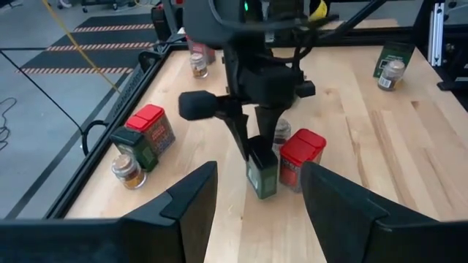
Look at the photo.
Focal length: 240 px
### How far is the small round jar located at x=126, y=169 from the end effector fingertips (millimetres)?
342

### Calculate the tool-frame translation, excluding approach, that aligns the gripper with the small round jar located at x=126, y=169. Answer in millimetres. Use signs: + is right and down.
-193, 134

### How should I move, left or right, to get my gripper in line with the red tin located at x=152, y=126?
left

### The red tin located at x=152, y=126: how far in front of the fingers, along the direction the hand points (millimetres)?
308

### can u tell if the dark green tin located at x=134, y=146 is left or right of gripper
left

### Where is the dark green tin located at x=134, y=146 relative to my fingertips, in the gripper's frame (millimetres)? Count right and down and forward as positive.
-179, 98, 265

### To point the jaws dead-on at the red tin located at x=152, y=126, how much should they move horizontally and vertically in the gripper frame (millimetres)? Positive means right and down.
-161, 77

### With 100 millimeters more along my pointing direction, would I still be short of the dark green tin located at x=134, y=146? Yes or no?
Yes

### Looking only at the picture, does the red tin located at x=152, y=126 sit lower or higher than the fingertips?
Higher

